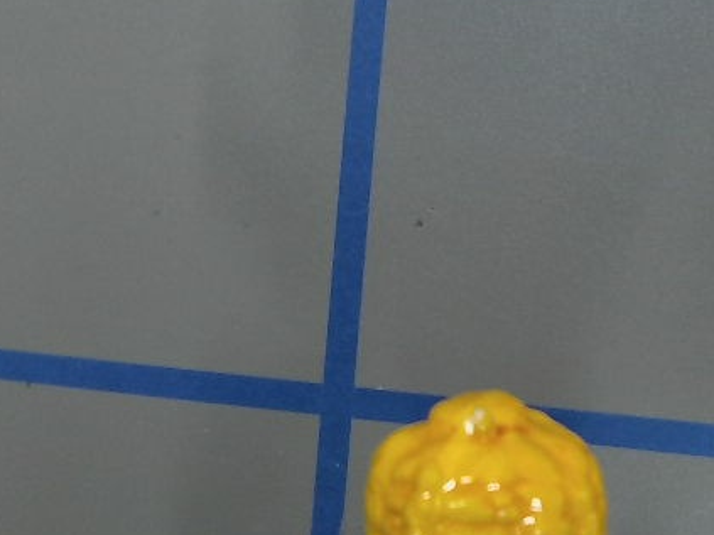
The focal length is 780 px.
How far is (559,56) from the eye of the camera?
22.5cm

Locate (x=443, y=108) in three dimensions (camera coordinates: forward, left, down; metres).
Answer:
(0.233, -0.026, -0.048)

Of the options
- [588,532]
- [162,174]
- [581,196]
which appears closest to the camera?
[588,532]

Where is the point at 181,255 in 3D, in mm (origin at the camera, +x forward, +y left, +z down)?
(253, 55, -4)

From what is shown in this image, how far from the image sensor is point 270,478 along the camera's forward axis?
0.25 metres

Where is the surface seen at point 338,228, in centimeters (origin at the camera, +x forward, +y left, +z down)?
(24.2, 0.6, -1.2)

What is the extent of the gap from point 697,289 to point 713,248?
0.042ft

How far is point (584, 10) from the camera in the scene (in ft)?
0.73

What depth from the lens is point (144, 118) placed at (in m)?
0.25

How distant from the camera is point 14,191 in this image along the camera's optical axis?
0.858 ft

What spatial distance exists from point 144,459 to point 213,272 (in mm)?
65

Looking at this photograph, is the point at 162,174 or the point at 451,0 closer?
the point at 451,0

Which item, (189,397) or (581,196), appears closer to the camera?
(581,196)

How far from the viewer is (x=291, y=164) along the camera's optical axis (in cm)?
24.3

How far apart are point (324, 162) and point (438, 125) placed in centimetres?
3.7

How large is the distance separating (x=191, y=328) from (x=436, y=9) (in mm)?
126

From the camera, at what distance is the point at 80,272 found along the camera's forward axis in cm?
26.0

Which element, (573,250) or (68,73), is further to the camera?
(68,73)

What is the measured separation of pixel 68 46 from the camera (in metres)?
0.25

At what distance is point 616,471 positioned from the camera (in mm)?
233

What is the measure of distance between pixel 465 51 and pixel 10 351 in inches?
6.93

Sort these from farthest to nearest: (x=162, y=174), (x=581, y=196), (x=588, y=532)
1. (x=162, y=174)
2. (x=581, y=196)
3. (x=588, y=532)
